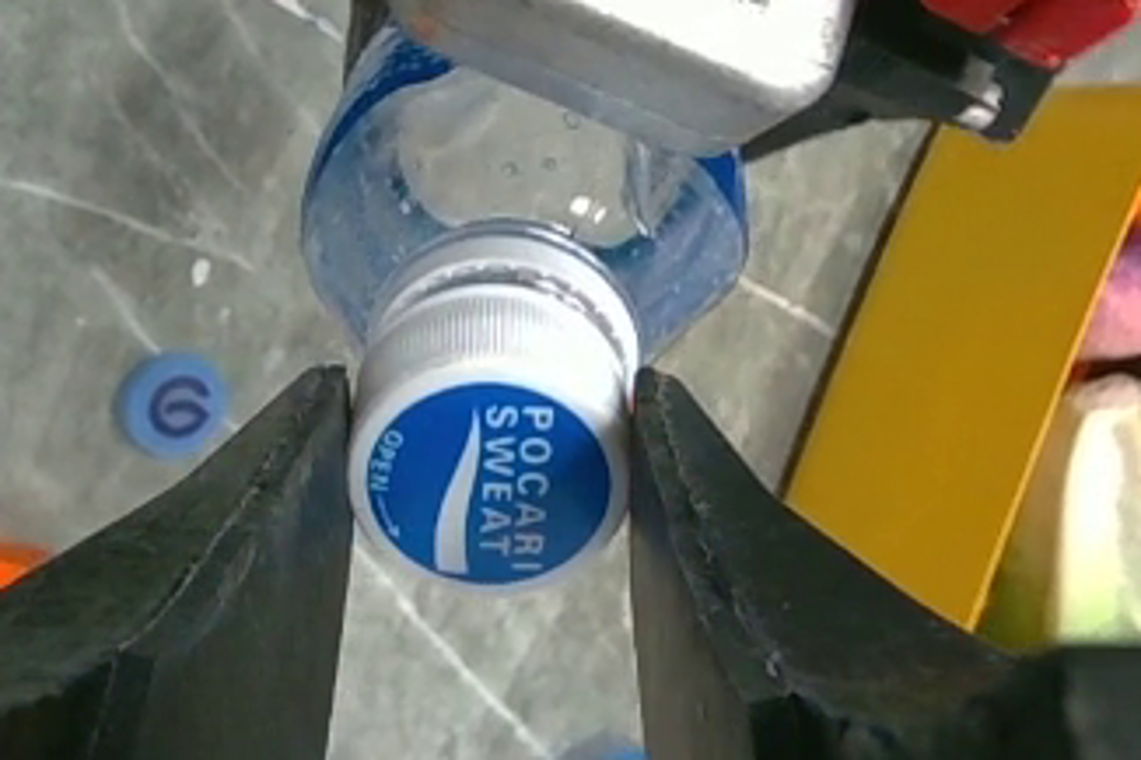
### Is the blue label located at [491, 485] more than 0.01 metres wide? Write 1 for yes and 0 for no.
1

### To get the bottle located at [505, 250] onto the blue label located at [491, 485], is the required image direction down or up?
down

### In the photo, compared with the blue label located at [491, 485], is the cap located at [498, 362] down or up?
up

